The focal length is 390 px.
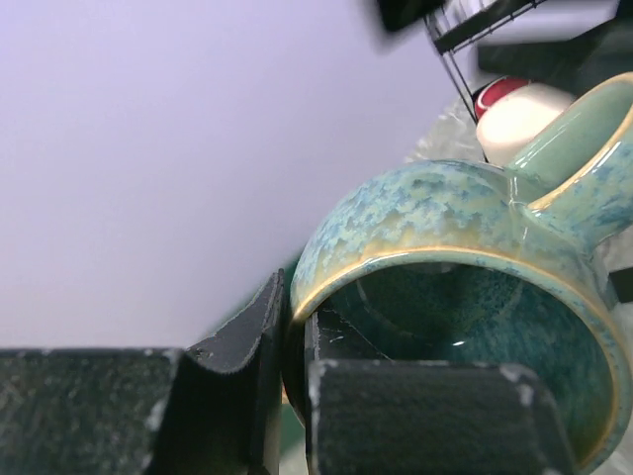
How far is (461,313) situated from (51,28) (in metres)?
0.573

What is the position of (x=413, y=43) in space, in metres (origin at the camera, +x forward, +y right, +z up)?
(0.724, 0.186, 0.371)

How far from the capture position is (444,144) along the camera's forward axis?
71.4cm

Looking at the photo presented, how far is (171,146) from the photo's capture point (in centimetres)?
56.6

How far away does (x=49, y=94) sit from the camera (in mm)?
484

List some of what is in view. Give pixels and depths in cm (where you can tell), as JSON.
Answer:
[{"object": "glossy red mug", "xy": [499, 90]}, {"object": "glossy cream mug", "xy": [519, 119], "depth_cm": 41.5}]

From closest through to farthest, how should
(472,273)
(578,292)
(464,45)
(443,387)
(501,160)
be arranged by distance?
1. (443,387)
2. (578,292)
3. (472,273)
4. (464,45)
5. (501,160)

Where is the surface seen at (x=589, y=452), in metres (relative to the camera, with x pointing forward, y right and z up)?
(0.108, 0.077, -0.060)

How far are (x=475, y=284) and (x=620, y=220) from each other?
0.068 m

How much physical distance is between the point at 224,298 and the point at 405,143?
455mm

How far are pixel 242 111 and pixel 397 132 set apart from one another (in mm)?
311

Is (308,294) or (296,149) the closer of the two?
(308,294)

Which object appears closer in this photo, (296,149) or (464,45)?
(464,45)

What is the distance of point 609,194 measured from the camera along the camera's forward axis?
9.0cm

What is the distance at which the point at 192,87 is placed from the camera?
56.0 centimetres

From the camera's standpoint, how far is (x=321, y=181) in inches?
27.48

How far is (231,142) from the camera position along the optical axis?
1.989ft

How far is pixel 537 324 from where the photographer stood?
13.9 cm
